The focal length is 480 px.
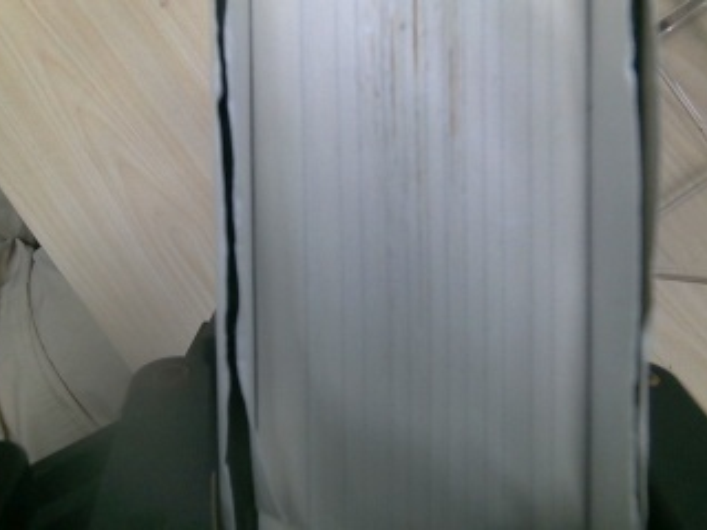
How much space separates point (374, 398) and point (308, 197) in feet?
0.091

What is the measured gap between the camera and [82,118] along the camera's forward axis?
28.2 cm

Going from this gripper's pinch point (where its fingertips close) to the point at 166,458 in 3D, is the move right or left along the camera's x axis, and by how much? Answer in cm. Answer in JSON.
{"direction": "left", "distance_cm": 2.6}

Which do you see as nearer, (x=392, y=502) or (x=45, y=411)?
(x=392, y=502)

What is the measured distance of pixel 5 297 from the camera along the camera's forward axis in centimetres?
35.7

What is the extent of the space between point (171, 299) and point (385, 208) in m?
0.250

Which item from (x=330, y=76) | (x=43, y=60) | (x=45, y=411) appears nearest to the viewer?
(x=330, y=76)

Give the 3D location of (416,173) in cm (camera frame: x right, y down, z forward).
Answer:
(0.8, -1.2, 6.1)

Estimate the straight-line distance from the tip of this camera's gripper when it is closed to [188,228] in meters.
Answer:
0.199

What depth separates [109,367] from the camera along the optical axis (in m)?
0.332

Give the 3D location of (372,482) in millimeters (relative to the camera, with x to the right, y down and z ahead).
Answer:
(2, 29, 64)

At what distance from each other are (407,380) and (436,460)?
0.011 m

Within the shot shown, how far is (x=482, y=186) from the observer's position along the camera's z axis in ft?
0.201

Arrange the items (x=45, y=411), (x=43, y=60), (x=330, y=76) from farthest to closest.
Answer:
(x=45, y=411) > (x=43, y=60) > (x=330, y=76)

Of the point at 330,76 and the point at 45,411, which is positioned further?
the point at 45,411

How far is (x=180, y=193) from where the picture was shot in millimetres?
281

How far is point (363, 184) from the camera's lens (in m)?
0.062

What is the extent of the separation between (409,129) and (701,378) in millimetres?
296

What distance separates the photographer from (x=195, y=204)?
0.281 metres

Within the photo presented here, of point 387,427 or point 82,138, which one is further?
point 82,138

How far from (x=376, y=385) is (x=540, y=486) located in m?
0.025

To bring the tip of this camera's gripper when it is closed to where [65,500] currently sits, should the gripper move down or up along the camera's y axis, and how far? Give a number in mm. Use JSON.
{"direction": "down", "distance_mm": 23}

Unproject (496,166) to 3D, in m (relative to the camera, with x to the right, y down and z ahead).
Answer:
(0.018, -0.012, 0.061)

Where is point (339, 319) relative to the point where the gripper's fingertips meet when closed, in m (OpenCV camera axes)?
(-0.005, 0.001, -0.050)

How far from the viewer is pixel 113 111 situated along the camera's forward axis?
0.281m

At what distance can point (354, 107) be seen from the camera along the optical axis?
0.061 metres
